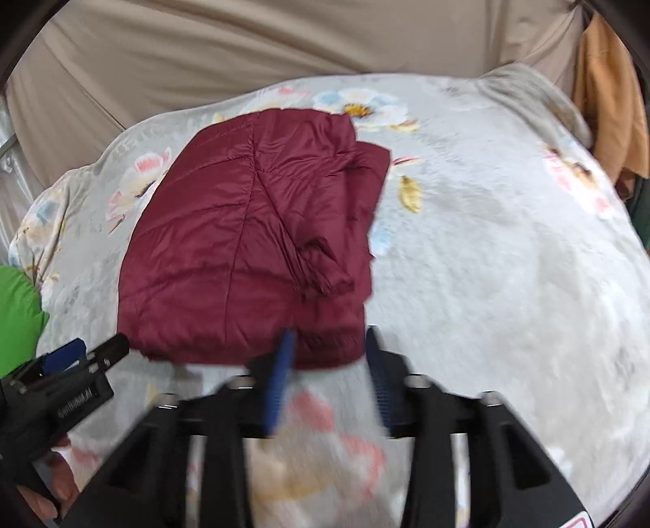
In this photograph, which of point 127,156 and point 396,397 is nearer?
point 396,397

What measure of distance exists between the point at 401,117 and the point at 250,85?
0.355 m

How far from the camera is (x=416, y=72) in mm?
407

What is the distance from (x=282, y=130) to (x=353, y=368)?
22.2 cm

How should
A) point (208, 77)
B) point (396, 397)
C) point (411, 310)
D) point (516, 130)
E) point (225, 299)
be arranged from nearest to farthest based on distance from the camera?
point (396, 397), point (225, 299), point (411, 310), point (516, 130), point (208, 77)

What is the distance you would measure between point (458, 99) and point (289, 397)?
569 millimetres

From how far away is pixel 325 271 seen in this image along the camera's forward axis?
172mm

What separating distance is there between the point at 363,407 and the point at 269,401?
0.144 meters

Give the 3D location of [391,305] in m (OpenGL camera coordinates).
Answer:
(0.063, -0.032, -0.224)

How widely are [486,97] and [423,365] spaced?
1.798 feet

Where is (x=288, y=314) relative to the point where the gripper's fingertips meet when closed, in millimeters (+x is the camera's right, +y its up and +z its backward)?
(-24, 9, -28)

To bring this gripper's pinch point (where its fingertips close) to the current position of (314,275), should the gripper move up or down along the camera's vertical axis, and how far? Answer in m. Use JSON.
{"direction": "up", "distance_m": 0.034}

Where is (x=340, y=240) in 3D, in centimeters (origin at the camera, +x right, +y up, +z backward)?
(1.2, 2.2, -18.0)

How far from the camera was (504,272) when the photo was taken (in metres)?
0.215

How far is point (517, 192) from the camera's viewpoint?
0.267 meters

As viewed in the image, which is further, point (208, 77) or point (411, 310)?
point (208, 77)

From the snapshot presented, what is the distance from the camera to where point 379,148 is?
229mm

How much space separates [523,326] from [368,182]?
20.6 centimetres

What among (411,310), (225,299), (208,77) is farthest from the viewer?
(208,77)

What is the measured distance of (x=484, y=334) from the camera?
193 mm

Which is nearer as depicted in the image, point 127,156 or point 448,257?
point 448,257

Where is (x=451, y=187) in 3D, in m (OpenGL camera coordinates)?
(0.164, 0.109, -0.281)

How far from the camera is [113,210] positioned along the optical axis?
1.499 ft

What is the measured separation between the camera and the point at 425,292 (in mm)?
224

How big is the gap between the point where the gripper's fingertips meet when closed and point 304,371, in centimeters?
9.5

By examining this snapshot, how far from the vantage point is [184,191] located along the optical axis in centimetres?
19.7

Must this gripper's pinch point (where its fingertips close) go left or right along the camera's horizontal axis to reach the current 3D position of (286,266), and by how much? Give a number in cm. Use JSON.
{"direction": "left", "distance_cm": 2.7}
